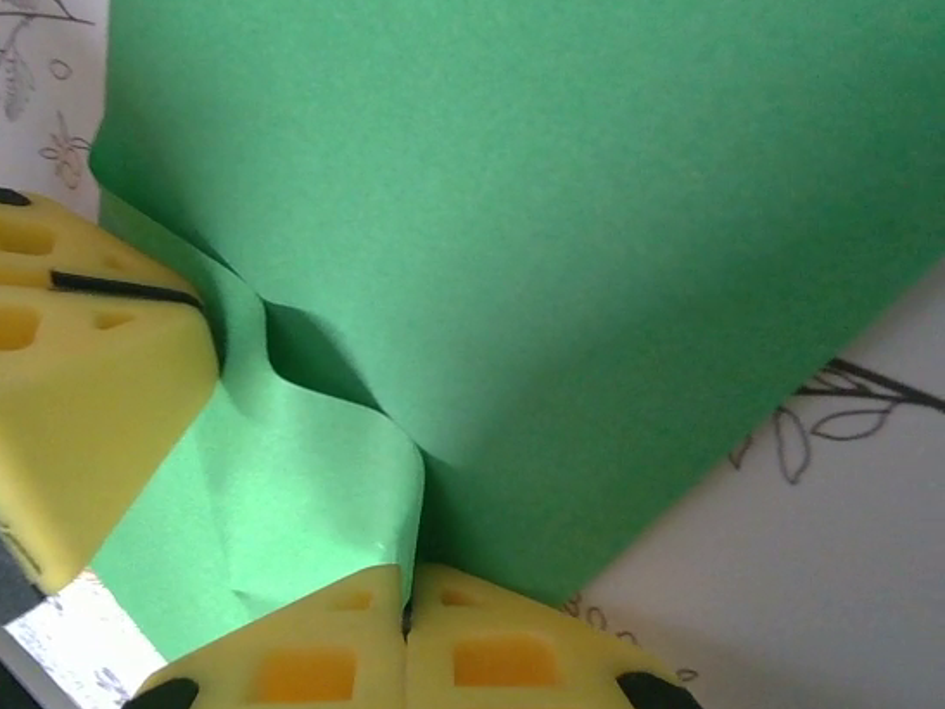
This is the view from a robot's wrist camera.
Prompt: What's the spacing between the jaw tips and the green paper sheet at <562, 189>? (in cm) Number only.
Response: 6.0

